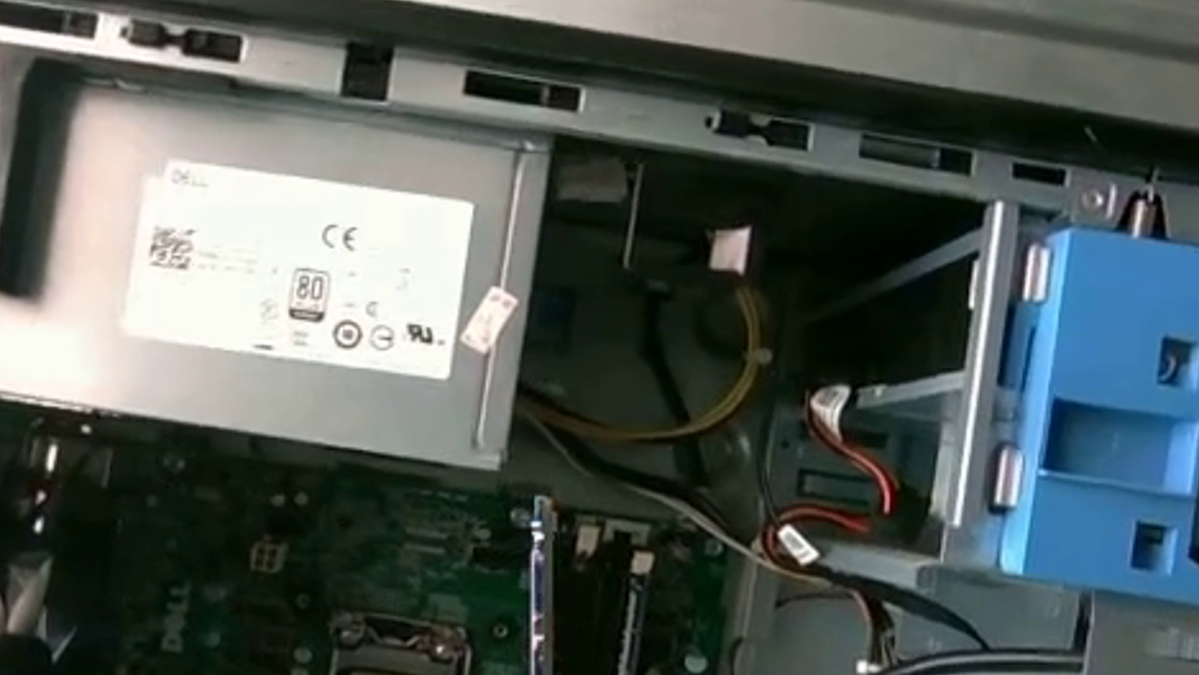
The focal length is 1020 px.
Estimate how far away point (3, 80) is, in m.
0.230
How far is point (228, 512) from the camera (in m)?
0.380
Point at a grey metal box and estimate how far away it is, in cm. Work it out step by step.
Position in the image: (244, 259)
Edge pixels: (27, 229), (517, 304)
Apparent span = sqrt((517 - 27)^2 + (304 - 229)^2) = 496 px
Actual span ≈ 11.7 cm
Distance from the camera = focal length * actual span / apparent span = 1020 * 11.7 / 496 = 24.1 cm
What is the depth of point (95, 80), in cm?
23.8
